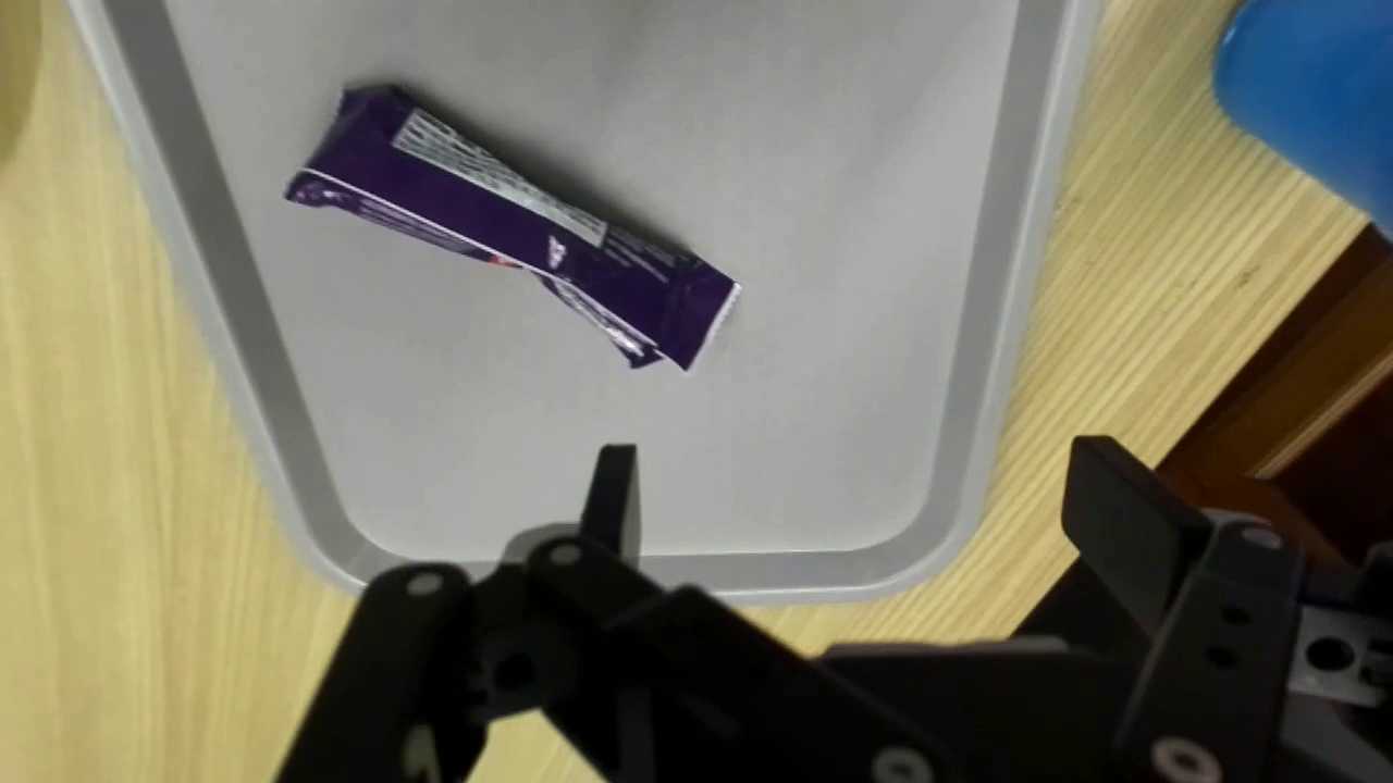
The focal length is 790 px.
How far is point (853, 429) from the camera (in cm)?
34.2
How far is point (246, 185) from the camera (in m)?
0.276
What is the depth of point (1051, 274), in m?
0.307
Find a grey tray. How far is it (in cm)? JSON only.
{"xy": [828, 163], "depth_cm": 27.8}
